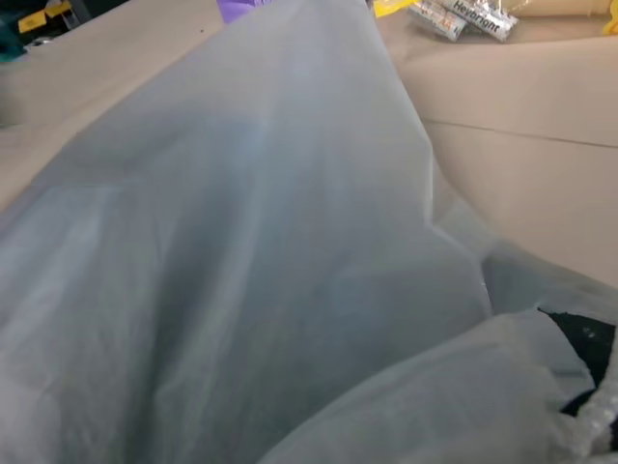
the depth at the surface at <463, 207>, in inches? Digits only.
6
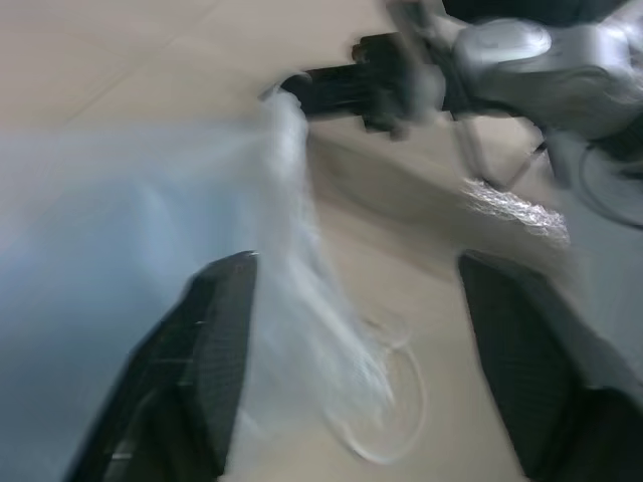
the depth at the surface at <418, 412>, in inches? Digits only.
8
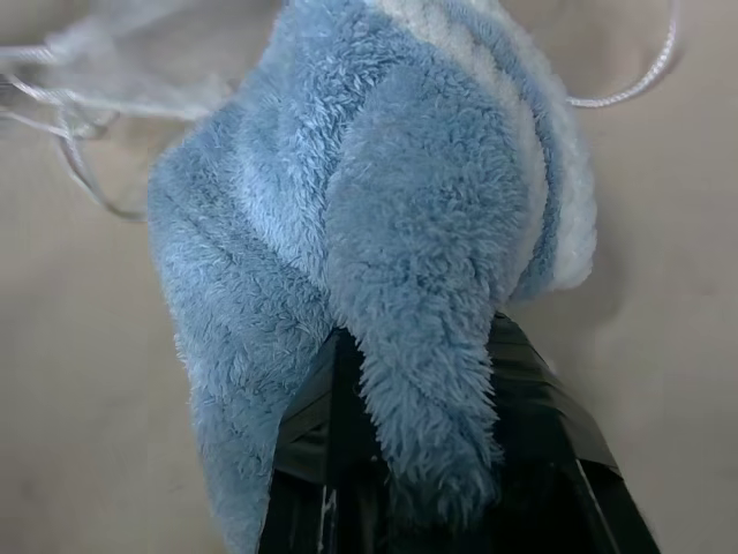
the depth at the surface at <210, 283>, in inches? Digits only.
4
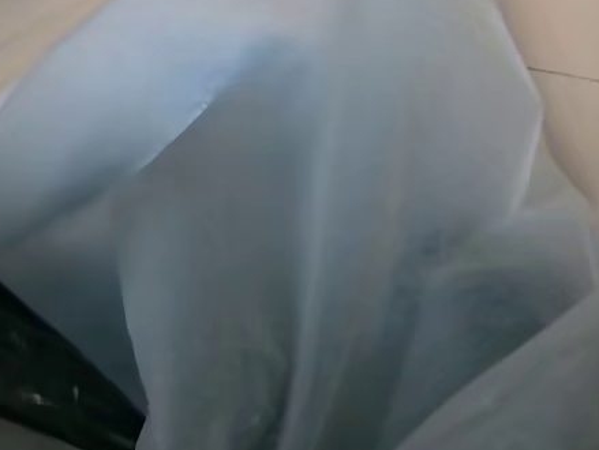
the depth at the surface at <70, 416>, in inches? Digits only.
3
